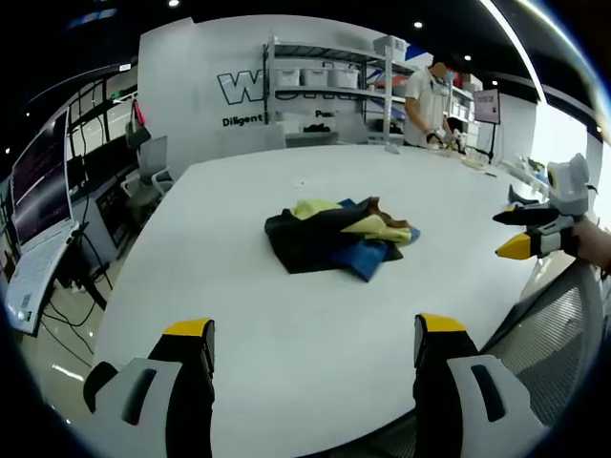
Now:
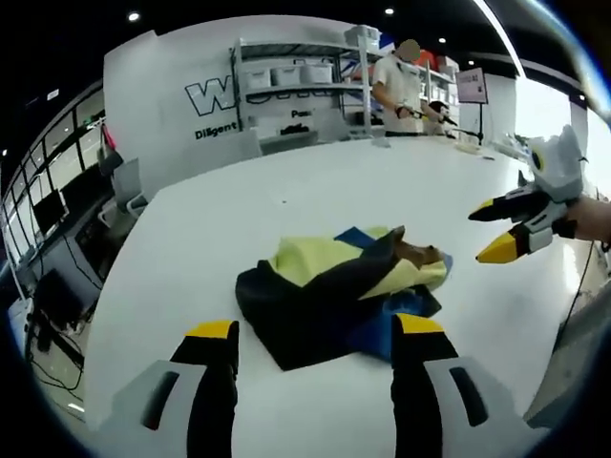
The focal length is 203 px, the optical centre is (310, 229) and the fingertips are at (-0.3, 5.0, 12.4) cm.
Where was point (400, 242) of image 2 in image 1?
[377, 208]
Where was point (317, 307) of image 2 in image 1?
[315, 231]
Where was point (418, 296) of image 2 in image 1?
[385, 245]
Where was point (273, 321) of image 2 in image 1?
[286, 239]
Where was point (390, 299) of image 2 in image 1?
[365, 240]
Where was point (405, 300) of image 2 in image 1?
[375, 244]
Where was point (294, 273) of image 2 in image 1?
[303, 215]
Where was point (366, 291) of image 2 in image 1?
[345, 227]
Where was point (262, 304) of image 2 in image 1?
[279, 227]
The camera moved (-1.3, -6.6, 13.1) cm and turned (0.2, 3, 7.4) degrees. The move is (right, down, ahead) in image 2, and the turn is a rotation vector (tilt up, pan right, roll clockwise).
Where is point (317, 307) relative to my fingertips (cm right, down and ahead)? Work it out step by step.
Same point in image 1: (315, 231)
Lens distortion: small
Corrected for the turn = (315, 231) rotated by (-0.2, -3, -7.4) degrees = (305, 232)
Parallax in y = 232 - 307 = -75 px
Pixels from centre = 232 - 229 = 3 px
Depth = (focal length * move down - pixels from centre * move ahead) / parallax = (203 * (-6.6) - 3 * 13.1) / (-75) = (-1339.8 - 39.3) / (-75) = -1379.1 / (-75) = 18.4 cm
Right of the camera ~ 0.7 cm
Down from the camera ~ 7.5 cm
Offset = (right, down, depth) - fingertips = (0.7, 7.5, 18.4) - (-0.3, 5.0, 12.4) = (1.0, 2.5, 6.0) cm
Is that point where the fingertips would close? no
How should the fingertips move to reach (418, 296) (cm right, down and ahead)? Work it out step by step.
Same point in image 1: (385, 245)
Lens distortion: too large to triangulate
Depth ~ 20.6 cm
Right of the camera ~ 12.8 cm
Down from the camera ~ 7.9 cm
Offset = (right, down, depth) - fingertips = (12.8, 7.9, 20.6) - (-0.3, 5.0, 12.4) = (13.1, 2.9, 8.2) cm
Is that point where the fingertips would close? no
